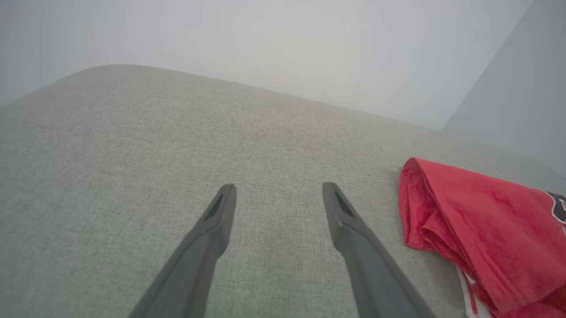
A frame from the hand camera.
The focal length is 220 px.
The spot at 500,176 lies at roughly 31 cm from the camera.
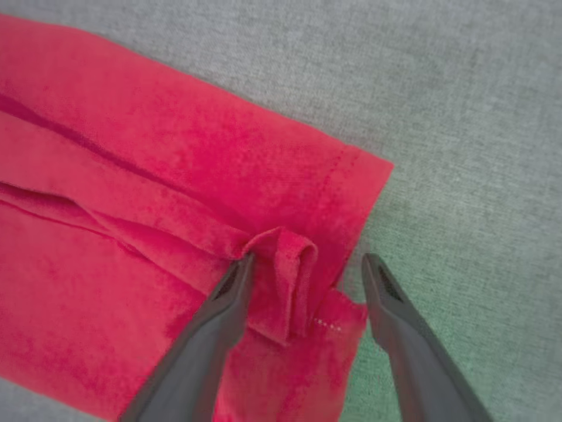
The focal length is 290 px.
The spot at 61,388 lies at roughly 12 cm from the camera.
